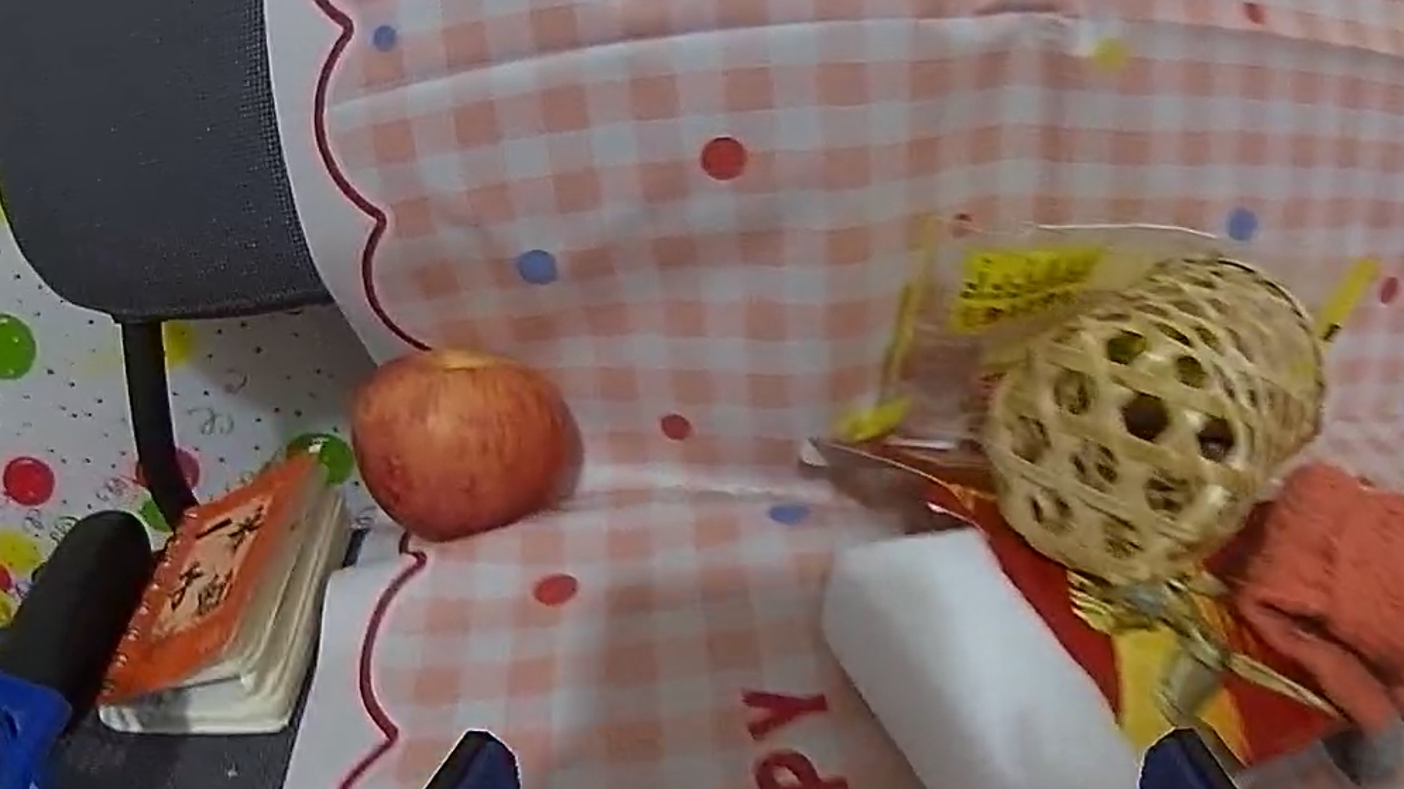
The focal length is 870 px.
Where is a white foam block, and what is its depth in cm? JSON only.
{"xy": [977, 761], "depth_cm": 18.0}
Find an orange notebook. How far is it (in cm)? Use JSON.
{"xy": [233, 587], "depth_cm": 22.6}
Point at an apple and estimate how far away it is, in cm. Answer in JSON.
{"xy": [459, 439], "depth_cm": 27.9}
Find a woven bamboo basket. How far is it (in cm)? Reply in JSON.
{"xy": [1156, 421], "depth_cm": 19.7}
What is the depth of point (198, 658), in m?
0.207
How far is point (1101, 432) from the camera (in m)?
0.199
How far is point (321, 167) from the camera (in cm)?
25.1
